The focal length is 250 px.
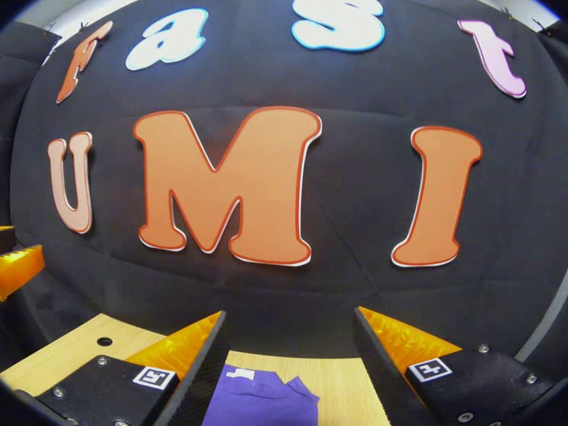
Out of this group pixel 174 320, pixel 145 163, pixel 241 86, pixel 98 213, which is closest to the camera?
pixel 241 86

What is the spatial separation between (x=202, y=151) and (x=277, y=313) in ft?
1.32

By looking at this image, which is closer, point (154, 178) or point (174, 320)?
point (154, 178)

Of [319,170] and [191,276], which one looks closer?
[319,170]

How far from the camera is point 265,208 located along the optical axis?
1.341 feet

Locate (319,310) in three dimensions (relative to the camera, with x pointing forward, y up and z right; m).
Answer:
(0.485, -0.237, 0.076)

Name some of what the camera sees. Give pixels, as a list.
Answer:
- garment (266,408)

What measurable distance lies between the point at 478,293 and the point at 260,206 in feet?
1.93

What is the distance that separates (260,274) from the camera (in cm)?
45.9

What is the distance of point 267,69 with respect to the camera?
0.35 m

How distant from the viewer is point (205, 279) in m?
0.48

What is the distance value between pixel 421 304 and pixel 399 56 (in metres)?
0.58

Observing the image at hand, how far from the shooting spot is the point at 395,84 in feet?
1.10

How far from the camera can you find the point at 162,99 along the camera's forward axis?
1.244ft

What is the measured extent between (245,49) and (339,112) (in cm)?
22.2

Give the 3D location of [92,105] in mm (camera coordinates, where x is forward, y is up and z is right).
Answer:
(393, 292, -460)

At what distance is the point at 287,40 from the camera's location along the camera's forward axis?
0.34 metres

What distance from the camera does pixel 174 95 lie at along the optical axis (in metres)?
0.38
